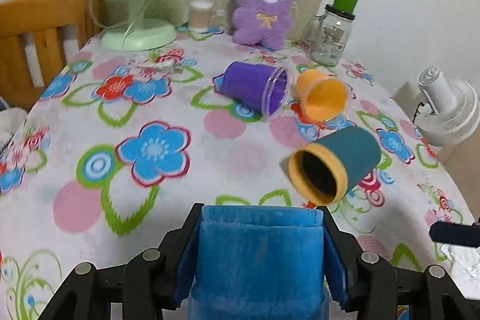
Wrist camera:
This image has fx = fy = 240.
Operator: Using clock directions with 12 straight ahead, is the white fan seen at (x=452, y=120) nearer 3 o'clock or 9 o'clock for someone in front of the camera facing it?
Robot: 9 o'clock
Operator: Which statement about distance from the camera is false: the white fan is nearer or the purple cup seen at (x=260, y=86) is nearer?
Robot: the white fan is nearer
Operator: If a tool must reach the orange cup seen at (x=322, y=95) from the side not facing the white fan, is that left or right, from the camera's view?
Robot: left
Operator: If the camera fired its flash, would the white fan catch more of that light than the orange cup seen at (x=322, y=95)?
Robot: no
